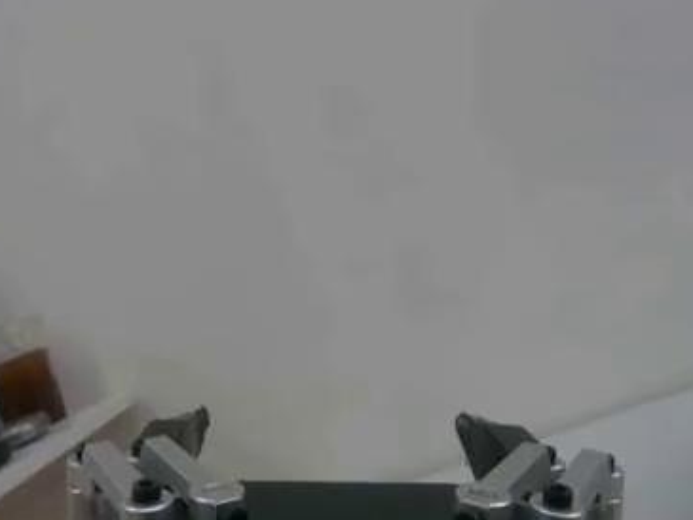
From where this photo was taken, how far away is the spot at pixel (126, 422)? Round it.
Around 72 centimetres.
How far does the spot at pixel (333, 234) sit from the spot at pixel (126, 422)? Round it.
Roughly 33 centimetres.
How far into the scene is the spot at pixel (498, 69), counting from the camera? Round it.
Roughly 64 centimetres from the viewpoint.
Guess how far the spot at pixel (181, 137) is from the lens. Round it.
It's about 68 centimetres away.
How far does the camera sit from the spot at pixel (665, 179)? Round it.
About 62 centimetres from the camera.
